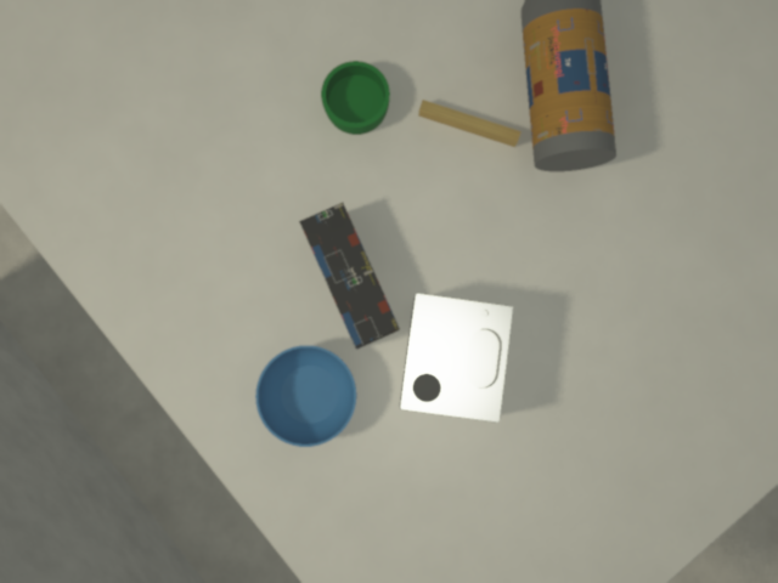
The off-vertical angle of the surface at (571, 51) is 85 deg.
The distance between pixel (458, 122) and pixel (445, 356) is 8.3 in.
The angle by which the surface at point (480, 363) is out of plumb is 90 deg.
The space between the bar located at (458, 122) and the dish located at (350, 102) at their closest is 1.1 in.
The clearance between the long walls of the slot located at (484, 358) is 1.0 in.
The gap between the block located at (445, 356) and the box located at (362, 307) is 0.3 in.
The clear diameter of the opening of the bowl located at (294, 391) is 3.1 in.
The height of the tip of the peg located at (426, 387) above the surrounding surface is 0.3 in.
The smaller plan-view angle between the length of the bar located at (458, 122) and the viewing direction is 72 deg.
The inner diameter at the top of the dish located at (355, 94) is 2.0 in.
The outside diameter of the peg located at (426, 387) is 0.9 in.
